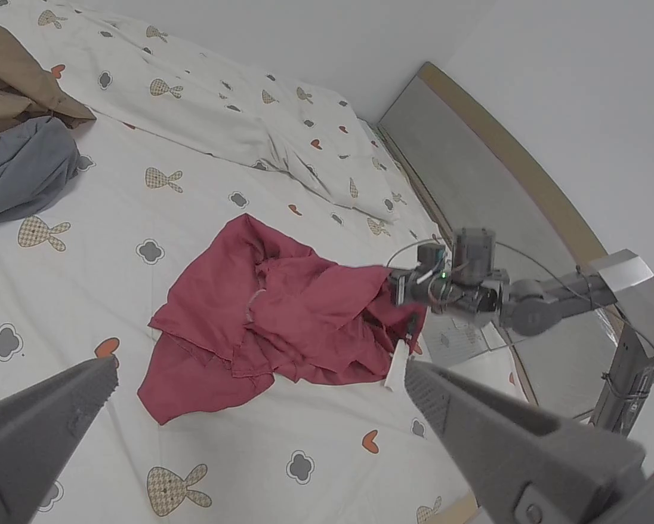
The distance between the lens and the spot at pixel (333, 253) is 0.74 metres.
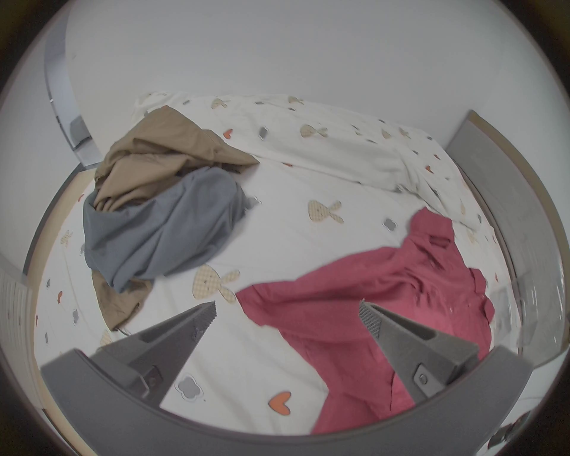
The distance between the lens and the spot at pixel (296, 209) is 0.33 metres.
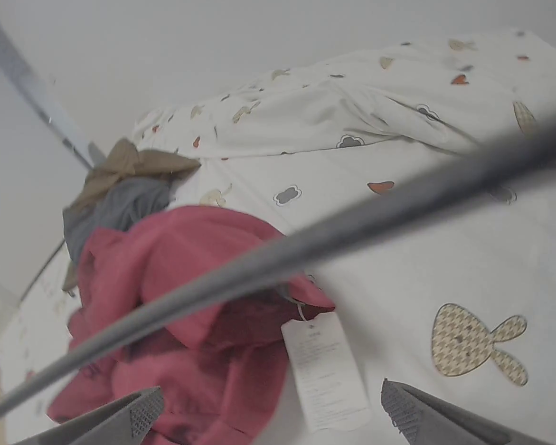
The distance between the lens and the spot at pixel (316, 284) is 0.24 metres.
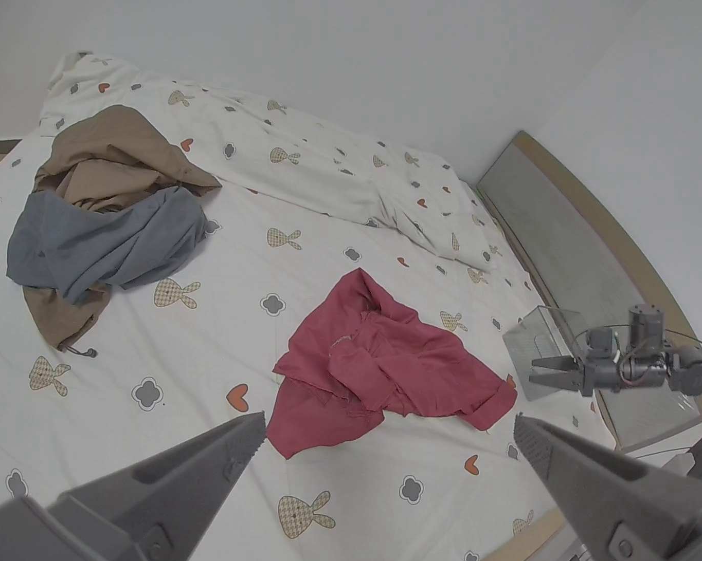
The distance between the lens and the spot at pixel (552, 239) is 0.95 metres.
